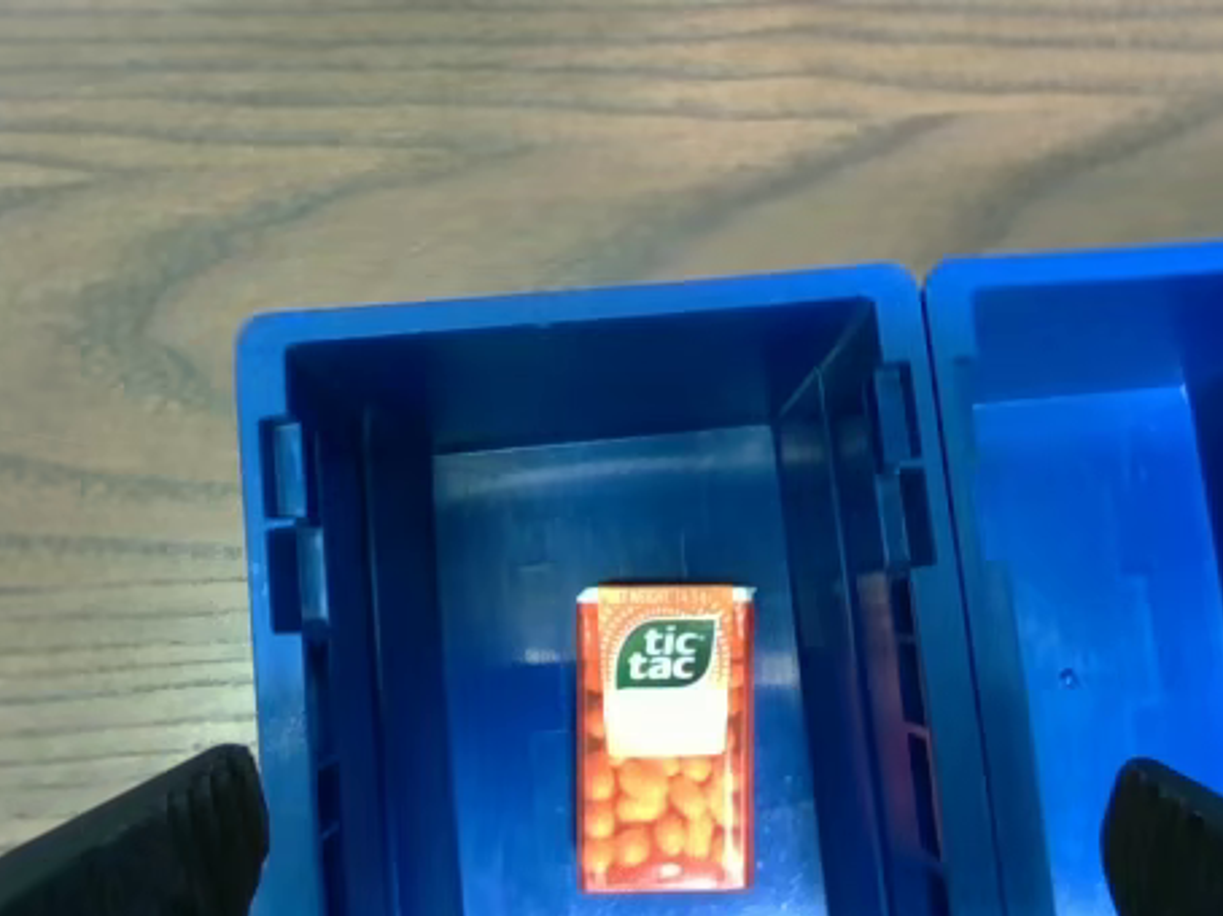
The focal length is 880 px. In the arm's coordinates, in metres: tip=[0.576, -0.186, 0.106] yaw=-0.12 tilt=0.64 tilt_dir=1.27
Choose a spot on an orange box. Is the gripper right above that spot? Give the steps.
Orange box: at (664, 634)
Where the gripper would land: (645, 743)
Error right in the image ≈ 0.003 m
Error up in the image ≈ 0.018 m
Image right, in the arm's axes = (cos(yaw), sin(yaw)) = (cos(-0.12), sin(-0.12)) = (0.993, -0.120)
Image up, in the arm's axes = (-sin(yaw), cos(yaw)) = (0.120, 0.993)
Move = error right × image right + error up × image up = 0.003 × (0.993, -0.120) + 0.018 × (0.120, 0.993) = (0.005, 0.018) m
New position = tip + move = (0.576, -0.186) + (0.005, 0.018) = (0.581, -0.168) m
Distance to move = √(0.005² + 0.018²) = 0.019 m
Lined up (within 0.02 m)? 0.019 < 0.02, so yes
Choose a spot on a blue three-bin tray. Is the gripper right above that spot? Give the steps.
Blue three-bin tray: at (1111, 494)
Where the gripper would land: (645, 743)
Error right in the image ≈ 0.111 m
Error up in the image ≈ 0.053 m
Image right, in the arm's axes = (cos(yaw), sin(yaw)) = (cos(-0.12), sin(-0.12)) = (0.993, -0.120)
Image up, in the arm's axes = (-sin(yaw), cos(yaw)) = (0.120, 0.993)
Move = error right × image right + error up × image up = 0.111 × (0.993, -0.120) + 0.053 × (0.120, 0.993) = (0.117, 0.039) m
New position = tip + move = (0.576, -0.186) + (0.117, 0.039) = (0.693, -0.147) m
Distance to move = √(0.117² + 0.039²) = 0.123 m
Lined up (within 0.02 m)? 0.123 ≥ 0.02, so no
